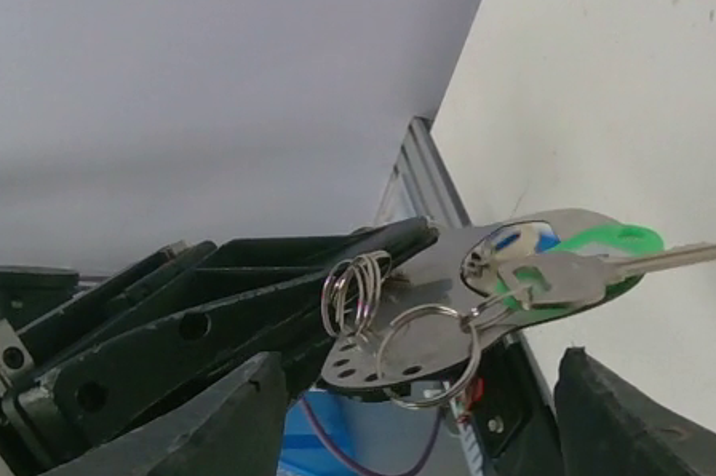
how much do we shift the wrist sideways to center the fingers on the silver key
Right by 3.5cm.
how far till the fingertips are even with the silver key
3.4cm.
